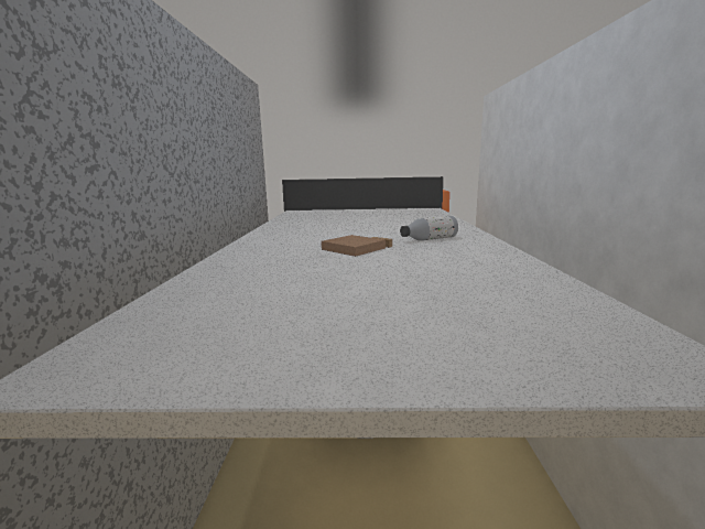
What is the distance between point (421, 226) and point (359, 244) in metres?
0.203 metres.
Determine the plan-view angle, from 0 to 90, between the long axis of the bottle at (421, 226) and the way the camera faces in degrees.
66°.
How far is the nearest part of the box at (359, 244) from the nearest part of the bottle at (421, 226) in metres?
0.083 metres.
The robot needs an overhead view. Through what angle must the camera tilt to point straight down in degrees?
75°.
